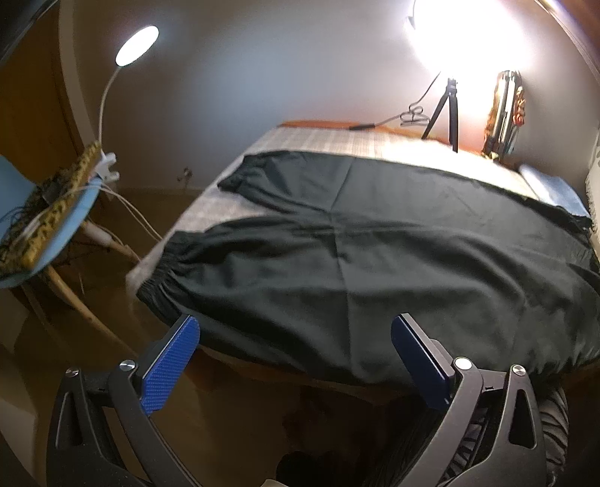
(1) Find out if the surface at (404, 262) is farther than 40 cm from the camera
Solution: no
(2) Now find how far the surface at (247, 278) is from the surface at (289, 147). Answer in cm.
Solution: roughly 34.5 cm
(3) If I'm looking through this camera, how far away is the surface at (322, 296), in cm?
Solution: roughly 20.0 cm
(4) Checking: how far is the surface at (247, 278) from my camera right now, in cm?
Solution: roughly 22.9 cm
